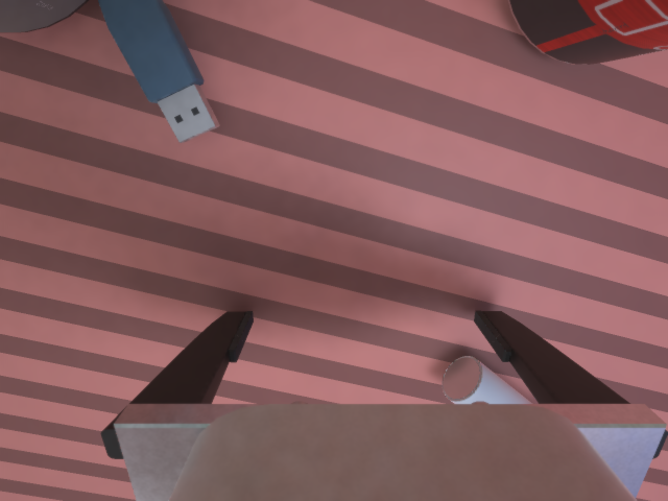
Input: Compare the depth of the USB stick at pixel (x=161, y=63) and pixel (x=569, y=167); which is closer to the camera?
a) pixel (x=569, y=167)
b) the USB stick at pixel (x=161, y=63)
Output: b) the USB stick at pixel (x=161, y=63)
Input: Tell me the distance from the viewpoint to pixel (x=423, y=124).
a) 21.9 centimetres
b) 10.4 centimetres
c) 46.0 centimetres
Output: b) 10.4 centimetres
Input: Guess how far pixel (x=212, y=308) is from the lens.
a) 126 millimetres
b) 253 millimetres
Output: a) 126 millimetres
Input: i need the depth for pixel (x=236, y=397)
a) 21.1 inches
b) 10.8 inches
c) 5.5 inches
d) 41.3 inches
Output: c) 5.5 inches
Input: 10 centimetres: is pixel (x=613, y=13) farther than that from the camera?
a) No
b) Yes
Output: a) No
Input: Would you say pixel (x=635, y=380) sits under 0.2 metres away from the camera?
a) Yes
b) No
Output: a) Yes
